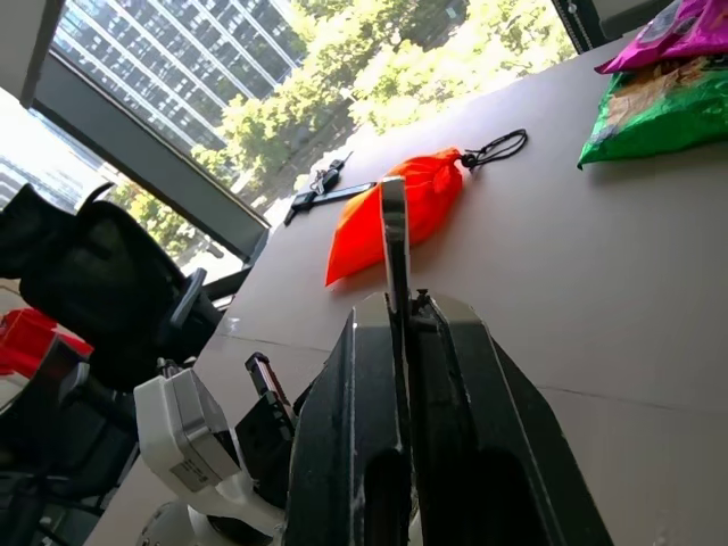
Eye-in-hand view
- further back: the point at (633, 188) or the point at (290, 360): point at (290, 360)
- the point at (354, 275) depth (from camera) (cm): 54.6
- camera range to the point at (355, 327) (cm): 7.7
